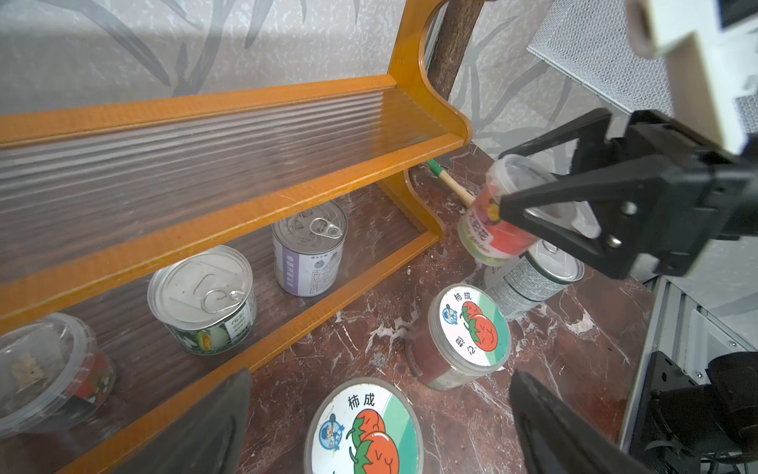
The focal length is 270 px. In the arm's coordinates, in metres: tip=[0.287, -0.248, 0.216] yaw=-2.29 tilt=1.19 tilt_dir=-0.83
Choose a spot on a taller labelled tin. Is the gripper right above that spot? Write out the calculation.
Taller labelled tin: at (309, 236)
Going straight down, the gripper lands at: (332, 430)
Gap right in the picture ≈ -0.040 m
Gap up in the picture ≈ 0.144 m
Picture right, in the arm's axes = (cos(yaw), sin(yaw)) = (cos(-2.29), sin(-2.29)) = (-0.659, -0.752)
Picture up, in the arm's axes = (-sin(yaw), cos(yaw)) = (0.752, -0.659)
Move = gap right * picture right + gap up * picture up = -0.040 * (-0.659, -0.752) + 0.144 * (0.752, -0.659) = (0.135, -0.065) m
Target = tip + move = (0.287, -0.248) + (0.135, -0.065) = (0.422, -0.313) m
Length of the move = sqrt(0.135^2 + (-0.065)^2) = 0.150 m
Lined up (within 0.02 m)? 0.150 >= 0.02, so no
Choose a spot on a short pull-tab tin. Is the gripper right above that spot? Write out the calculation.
Short pull-tab tin: at (333, 232)
Going straight down, the gripper lands at: (332, 430)
Gap right in the picture ≈ -0.017 m
Gap up in the picture ≈ 0.153 m
Picture right, in the arm's axes = (cos(yaw), sin(yaw)) = (cos(-2.29), sin(-2.29)) = (-0.659, -0.752)
Picture up, in the arm's axes = (-sin(yaw), cos(yaw)) = (0.752, -0.659)
Move = gap right * picture right + gap up * picture up = -0.017 * (-0.659, -0.752) + 0.153 * (0.752, -0.659) = (0.126, -0.088) m
Target = tip + move = (0.287, -0.248) + (0.126, -0.088) = (0.413, -0.336) m
Length of the move = sqrt(0.126^2 + (-0.088)^2) = 0.154 m
Lined up (within 0.02 m)? 0.154 >= 0.02, so no
